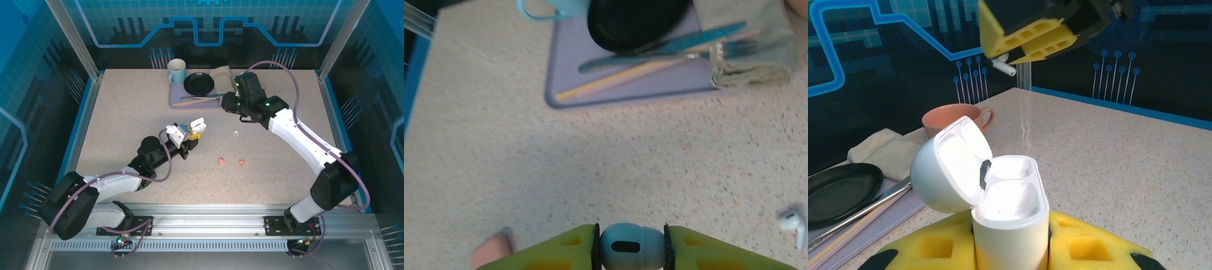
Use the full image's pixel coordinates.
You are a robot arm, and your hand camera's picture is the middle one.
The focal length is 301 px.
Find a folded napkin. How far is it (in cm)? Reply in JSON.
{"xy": [742, 5], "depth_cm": 32.7}
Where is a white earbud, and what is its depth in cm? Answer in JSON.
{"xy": [627, 248], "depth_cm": 8.2}
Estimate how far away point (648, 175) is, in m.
0.345
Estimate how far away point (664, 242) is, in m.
0.086
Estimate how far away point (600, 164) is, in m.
0.376
